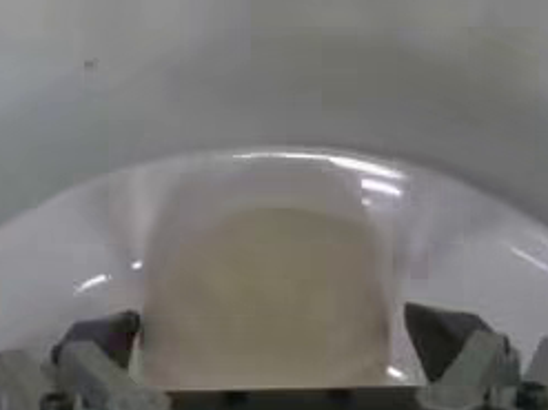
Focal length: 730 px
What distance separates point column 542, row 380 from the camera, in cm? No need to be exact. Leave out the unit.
17
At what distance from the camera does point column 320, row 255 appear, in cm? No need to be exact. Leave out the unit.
24
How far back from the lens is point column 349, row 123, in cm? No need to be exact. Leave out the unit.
27
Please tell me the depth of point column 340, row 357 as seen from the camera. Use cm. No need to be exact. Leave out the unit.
25
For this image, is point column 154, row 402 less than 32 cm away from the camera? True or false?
true
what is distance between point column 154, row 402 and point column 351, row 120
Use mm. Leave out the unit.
141
